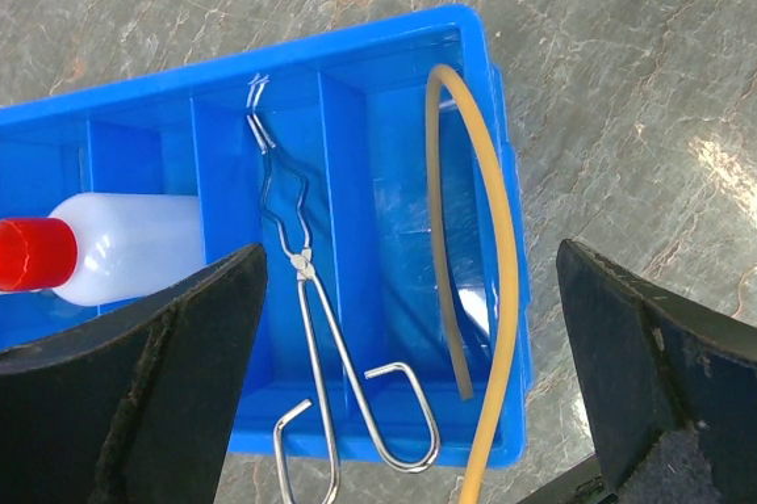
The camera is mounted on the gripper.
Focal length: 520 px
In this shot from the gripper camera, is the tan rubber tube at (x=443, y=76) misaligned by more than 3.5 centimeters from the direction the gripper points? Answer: nope
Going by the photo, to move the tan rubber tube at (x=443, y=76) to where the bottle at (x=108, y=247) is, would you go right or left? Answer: left
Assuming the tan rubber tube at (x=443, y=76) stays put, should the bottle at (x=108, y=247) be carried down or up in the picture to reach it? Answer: up
